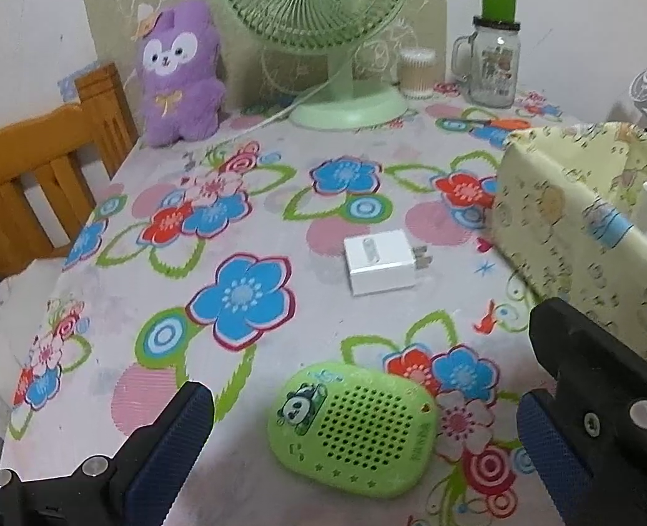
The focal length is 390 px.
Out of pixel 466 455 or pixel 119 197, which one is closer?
pixel 466 455

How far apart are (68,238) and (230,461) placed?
0.723 meters

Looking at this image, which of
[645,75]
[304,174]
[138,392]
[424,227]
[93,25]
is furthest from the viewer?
[645,75]

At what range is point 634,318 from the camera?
0.490 feet

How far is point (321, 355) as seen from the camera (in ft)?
0.775

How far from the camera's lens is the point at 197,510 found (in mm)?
169

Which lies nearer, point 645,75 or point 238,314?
point 238,314

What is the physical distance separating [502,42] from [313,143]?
1.024 feet

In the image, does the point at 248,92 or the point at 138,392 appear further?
the point at 248,92

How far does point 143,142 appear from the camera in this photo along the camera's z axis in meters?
0.563

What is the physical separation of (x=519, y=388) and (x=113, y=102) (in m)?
0.653

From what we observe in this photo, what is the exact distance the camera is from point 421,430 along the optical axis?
0.598 ft

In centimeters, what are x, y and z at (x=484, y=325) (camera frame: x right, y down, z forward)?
(10.5, 4.1, 23.4)

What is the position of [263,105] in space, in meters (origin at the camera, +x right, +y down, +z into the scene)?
(-0.103, -0.258, 0.590)

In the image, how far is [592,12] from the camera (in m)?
0.504

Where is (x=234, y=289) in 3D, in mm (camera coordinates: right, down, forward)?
(-68, 20, 288)

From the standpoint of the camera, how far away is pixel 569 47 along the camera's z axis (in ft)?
1.852

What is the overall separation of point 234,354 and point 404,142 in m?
0.317

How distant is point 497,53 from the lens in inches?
17.73

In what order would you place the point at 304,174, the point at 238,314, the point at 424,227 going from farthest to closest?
the point at 304,174 > the point at 424,227 > the point at 238,314

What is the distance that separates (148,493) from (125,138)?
0.631 metres

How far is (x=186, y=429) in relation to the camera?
0.093 m

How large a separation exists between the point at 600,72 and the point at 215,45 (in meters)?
0.768
